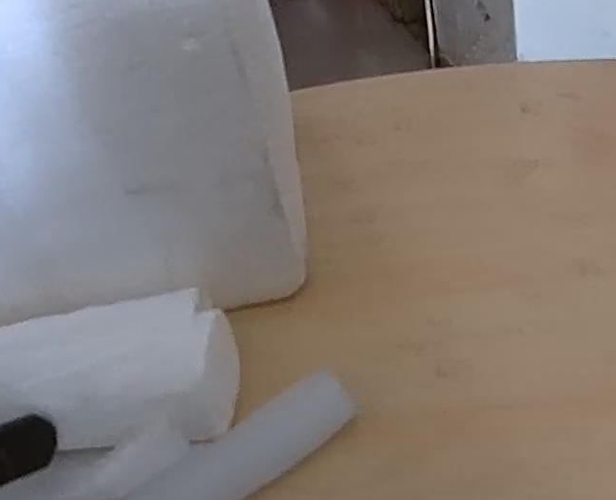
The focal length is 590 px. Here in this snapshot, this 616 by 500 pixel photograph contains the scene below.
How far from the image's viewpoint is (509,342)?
201 millimetres

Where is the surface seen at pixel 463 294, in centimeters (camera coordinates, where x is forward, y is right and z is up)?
(22.4, 6.1, -1.6)

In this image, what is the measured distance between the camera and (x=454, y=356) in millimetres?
201

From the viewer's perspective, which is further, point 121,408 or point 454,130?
point 454,130

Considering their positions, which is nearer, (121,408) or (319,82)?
(121,408)

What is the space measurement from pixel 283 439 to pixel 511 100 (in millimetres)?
271

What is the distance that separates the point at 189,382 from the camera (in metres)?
0.173

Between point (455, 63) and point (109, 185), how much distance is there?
2.032 metres

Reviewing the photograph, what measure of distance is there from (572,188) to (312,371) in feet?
0.534

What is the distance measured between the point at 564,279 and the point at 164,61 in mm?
168

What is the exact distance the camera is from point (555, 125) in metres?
0.318

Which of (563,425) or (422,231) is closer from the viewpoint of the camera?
(563,425)

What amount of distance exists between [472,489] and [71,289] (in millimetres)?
167

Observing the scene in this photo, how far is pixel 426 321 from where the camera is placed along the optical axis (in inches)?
8.50

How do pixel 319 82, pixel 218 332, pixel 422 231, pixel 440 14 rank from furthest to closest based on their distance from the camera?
1. pixel 319 82
2. pixel 440 14
3. pixel 422 231
4. pixel 218 332

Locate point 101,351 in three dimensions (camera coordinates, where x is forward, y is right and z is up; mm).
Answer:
(178, -66, -32)

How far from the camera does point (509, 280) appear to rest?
226mm

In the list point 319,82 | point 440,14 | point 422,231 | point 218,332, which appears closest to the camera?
point 218,332

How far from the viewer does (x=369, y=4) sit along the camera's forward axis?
3208 mm

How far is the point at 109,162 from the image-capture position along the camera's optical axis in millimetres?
188

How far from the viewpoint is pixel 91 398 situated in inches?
6.78

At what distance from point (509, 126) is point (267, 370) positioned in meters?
0.211

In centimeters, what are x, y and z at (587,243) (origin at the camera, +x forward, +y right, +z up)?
(23.6, 12.2, 0.8)
